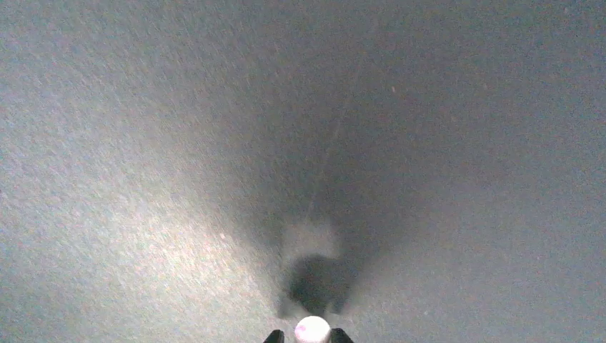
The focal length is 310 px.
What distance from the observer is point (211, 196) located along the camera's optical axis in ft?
0.334

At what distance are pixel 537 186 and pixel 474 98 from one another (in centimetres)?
4.2

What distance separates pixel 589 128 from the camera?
0.337ft

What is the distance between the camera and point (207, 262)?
109 millimetres

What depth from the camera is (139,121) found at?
93mm

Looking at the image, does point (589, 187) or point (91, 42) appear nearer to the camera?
point (91, 42)

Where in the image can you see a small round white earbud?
(312, 329)

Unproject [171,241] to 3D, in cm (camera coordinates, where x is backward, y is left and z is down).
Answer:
(-10.6, 4.4, 2.4)

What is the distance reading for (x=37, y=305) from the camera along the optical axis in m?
0.110

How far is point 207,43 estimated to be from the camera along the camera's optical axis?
88mm

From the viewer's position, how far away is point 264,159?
99 mm

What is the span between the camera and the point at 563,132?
4.04 inches

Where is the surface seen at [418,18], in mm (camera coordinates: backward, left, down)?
(-89, -34, -45)

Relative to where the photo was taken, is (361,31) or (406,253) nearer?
(361,31)

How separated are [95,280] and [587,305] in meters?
0.194

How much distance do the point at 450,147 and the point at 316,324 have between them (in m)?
0.074

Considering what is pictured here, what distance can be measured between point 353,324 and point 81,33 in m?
0.134
